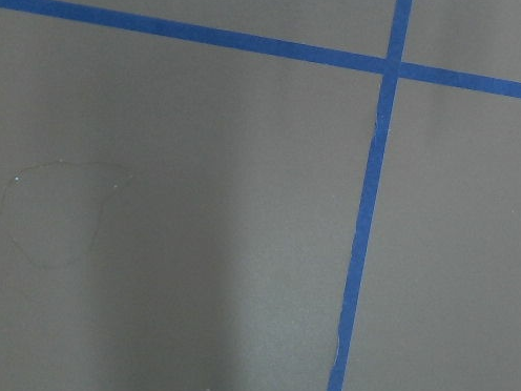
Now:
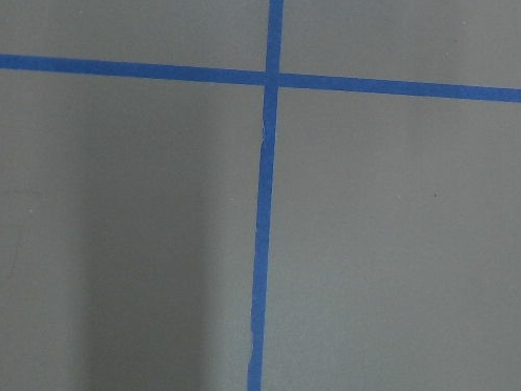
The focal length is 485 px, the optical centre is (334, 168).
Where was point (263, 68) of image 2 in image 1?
[384, 55]
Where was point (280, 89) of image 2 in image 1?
[400, 80]
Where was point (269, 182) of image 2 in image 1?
[375, 181]
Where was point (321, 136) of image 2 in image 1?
[438, 137]
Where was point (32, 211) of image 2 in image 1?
[116, 187]
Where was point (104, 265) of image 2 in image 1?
[189, 253]
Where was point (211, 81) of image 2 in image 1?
[326, 63]
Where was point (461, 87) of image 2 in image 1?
out of view
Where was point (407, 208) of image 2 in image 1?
[519, 225]
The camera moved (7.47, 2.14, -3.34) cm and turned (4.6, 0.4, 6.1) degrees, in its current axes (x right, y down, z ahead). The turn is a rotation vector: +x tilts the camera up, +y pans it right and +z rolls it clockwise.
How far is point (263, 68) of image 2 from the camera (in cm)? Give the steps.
Match in image 1: (384, 55)
Lens distortion: small
With the camera's turn undone = (384, 55) rotated by (-4.6, -0.4, -6.1) degrees = (370, 91)
Parallax in x = 370 − 263 = 107 px
Pixels from centre = 370 − 334 = 36 px
Depth = (focal length × move right − pixels from centre × move ahead) ÷ parallax = (485 × 7.47 − 36 × (-3.34)) ÷ 107 = (3622.95 − (-120.24)) ÷ 107 = 3743.19 ÷ 107 = 35.0 cm
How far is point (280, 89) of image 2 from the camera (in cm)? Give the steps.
Match in image 1: (400, 80)
Lens distortion: small
With the camera's turn undone = (400, 80) rotated by (-4.6, -0.4, -6.1) degrees = (388, 113)
Parallax in x = 388 − 280 = 108 px
Pixels from centre = 388 − 334 = 54 px
Depth = (focal length × move right − pixels from centre × move ahead) ÷ parallax = (485 × 7.47 − 54 × (-3.34)) ÷ 108 = (3622.95 − (-180.36)) ÷ 108 = 3803.31 ÷ 108 = 35.2 cm
